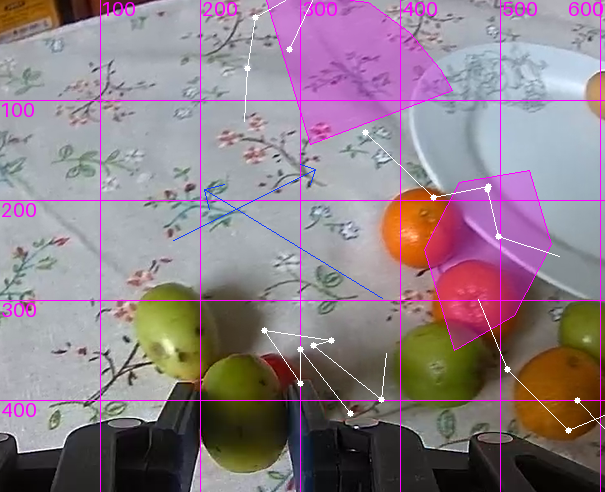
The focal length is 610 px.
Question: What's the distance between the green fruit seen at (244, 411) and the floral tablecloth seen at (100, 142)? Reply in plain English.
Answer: I get 0.20 m.

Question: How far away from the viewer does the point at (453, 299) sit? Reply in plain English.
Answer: About 0.21 m.

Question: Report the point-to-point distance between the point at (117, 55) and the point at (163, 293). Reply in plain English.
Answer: I'd say 0.19 m.

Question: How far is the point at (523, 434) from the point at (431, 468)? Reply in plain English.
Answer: Best guess: 0.12 m.

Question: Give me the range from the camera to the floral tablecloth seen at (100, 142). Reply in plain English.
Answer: That's 0.29 m.

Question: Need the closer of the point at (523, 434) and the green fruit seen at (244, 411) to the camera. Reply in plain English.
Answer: Looks like the green fruit seen at (244, 411).

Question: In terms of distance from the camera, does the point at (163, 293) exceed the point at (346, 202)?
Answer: nope

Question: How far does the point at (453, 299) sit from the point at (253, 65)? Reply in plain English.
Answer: Close to 0.19 m.

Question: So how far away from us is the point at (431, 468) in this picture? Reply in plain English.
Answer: Roughly 0.10 m from the viewpoint.

